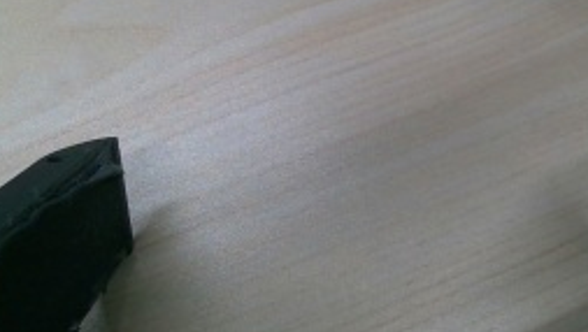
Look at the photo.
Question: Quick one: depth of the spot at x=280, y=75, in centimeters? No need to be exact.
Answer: 12 centimeters

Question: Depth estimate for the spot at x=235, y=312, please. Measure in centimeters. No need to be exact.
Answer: 10 centimeters

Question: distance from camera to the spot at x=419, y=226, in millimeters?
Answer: 101 millimeters

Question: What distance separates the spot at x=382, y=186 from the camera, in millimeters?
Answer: 104 millimeters

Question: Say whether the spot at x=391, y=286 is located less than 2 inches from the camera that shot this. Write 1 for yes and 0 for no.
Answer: 0

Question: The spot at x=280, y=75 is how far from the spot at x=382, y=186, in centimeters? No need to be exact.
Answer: 4 centimeters

